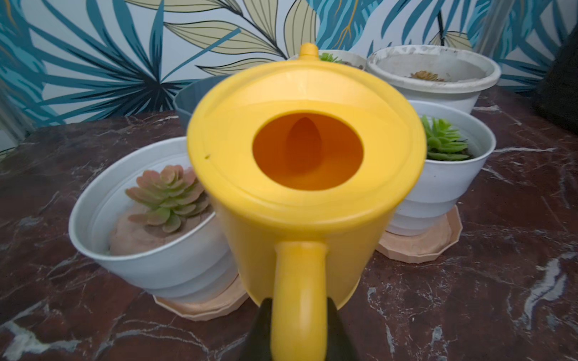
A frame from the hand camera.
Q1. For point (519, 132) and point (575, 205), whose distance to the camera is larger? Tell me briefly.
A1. Point (519, 132), by depth.

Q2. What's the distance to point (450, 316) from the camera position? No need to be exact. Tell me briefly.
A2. Close to 23 cm.

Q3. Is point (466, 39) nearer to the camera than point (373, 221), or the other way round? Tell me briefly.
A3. It's point (373, 221).

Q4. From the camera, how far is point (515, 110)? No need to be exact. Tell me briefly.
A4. Its depth is about 50 cm.

